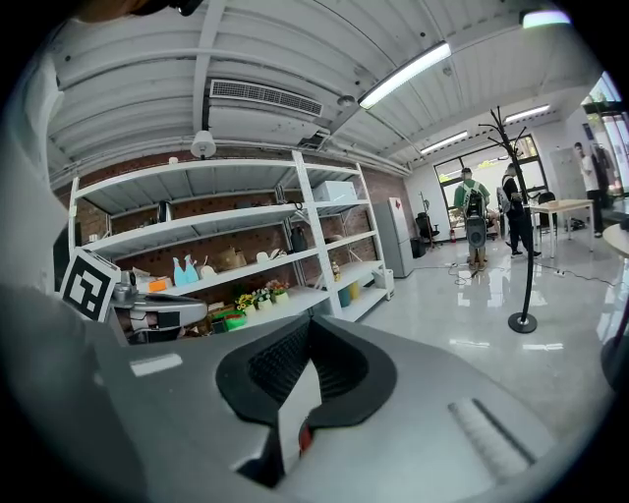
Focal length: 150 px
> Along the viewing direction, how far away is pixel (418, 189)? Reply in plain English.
Maybe 429 cm.
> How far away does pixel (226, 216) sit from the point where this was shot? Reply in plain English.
90 cm from the camera.
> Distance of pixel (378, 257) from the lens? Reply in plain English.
Somewhere near 284 cm.
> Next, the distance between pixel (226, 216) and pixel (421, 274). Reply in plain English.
They're about 306 cm apart.
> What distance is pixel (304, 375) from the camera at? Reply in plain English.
The depth is 103 cm.
